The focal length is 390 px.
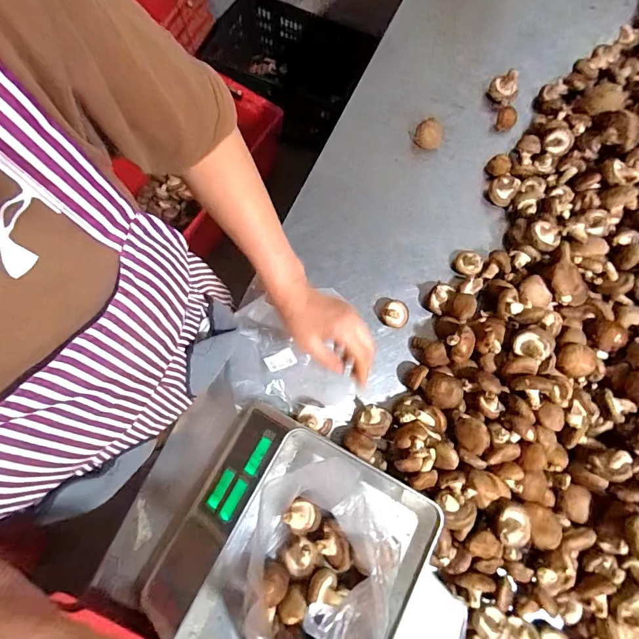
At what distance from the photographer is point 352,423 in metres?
0.647

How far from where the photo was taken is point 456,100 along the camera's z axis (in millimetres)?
792

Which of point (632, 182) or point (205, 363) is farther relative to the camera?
point (632, 182)

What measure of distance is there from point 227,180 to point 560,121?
65.8 centimetres

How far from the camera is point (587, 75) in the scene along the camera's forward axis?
77.5cm

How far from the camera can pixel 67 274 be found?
0.243 meters

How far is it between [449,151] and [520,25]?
0.327 m

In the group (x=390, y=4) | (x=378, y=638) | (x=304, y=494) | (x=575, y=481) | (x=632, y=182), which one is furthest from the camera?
(x=390, y=4)

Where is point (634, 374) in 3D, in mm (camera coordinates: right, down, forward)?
(479, 84, 597)

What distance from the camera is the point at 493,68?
80.2cm

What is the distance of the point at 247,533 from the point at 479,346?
0.439 metres

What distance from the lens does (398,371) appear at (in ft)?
2.195

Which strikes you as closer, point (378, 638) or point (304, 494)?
point (378, 638)

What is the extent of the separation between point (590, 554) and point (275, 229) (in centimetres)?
62.7

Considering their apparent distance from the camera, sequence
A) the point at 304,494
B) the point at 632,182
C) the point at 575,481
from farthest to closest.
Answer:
the point at 632,182 → the point at 575,481 → the point at 304,494

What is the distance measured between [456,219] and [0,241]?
27.54 inches

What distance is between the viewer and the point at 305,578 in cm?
47.9

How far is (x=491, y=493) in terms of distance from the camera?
535 mm

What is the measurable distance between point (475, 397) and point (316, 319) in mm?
325

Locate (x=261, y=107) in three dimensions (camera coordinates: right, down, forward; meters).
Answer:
(-0.190, -0.694, 1.285)

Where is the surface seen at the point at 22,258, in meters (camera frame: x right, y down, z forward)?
(-0.167, -0.034, 0.221)

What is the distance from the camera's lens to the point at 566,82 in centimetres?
77.6

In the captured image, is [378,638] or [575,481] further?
[575,481]
